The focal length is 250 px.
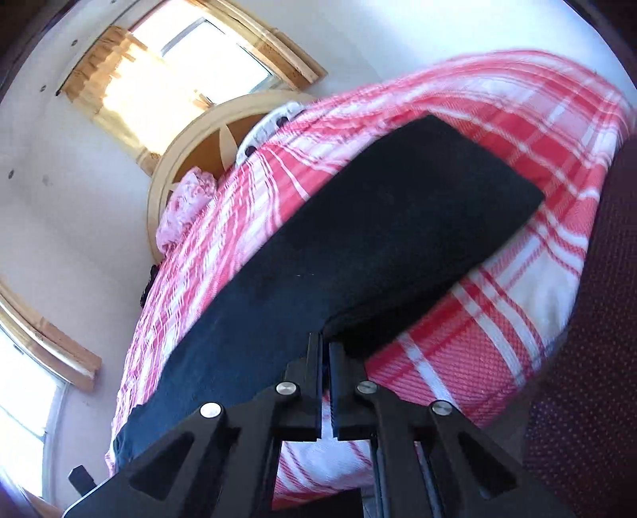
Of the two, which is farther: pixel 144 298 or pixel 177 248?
pixel 144 298

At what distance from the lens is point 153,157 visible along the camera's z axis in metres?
1.452

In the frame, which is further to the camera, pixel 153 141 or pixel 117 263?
pixel 117 263

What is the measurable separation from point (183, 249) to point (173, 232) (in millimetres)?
442

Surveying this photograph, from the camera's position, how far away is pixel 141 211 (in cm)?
165.0

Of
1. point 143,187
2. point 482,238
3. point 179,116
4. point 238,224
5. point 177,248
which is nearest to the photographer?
point 482,238

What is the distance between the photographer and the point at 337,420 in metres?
0.065

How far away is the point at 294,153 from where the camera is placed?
24.18 inches

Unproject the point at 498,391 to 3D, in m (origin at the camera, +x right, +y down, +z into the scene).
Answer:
(0.089, 0.059, 0.088)

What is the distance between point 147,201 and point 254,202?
1707 millimetres

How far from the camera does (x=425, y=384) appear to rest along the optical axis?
117 mm

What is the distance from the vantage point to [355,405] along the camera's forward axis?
72 millimetres

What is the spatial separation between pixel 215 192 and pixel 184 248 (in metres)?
0.541

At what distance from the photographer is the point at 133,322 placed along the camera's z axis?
5.661 feet

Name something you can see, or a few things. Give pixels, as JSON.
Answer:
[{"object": "pants", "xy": [358, 239]}, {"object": "cover", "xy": [497, 311]}]

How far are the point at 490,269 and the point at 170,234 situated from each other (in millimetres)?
1616

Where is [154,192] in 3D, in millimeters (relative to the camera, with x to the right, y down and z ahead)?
(-1351, -664, 1572)

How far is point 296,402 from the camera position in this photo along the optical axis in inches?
2.92
